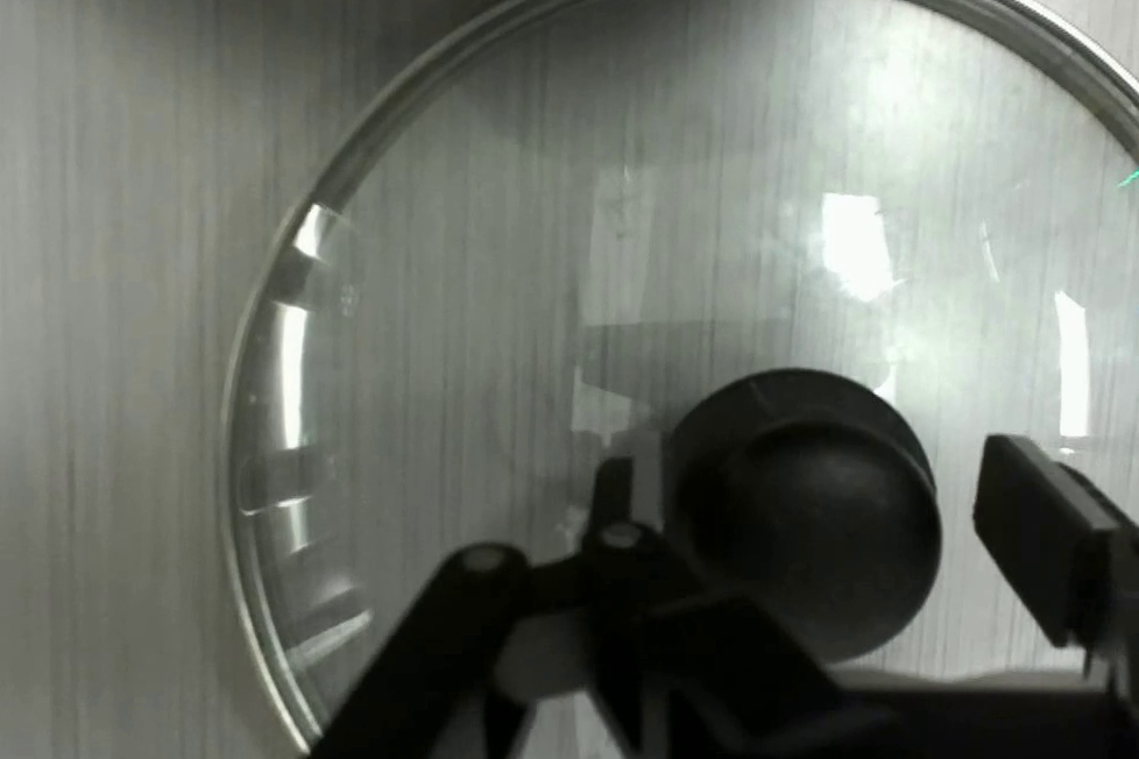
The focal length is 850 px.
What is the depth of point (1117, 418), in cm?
21.4
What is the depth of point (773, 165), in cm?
20.5
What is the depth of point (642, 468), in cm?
15.0
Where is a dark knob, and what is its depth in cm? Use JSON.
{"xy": [818, 536], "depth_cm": 15.6}
